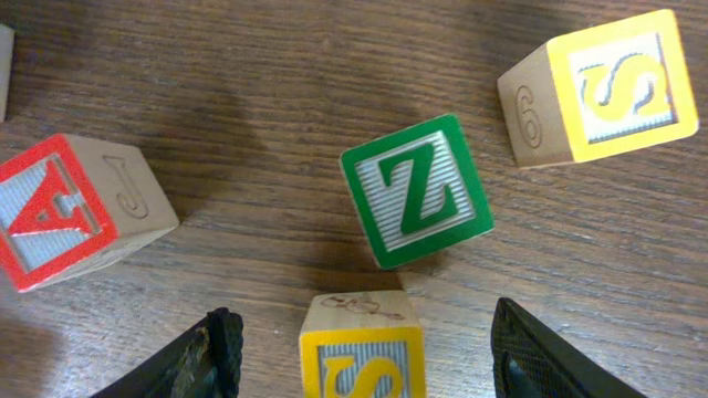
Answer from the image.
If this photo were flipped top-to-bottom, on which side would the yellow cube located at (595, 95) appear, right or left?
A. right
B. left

A. right

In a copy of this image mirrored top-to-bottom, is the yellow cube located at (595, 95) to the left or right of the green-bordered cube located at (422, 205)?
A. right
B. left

A. right

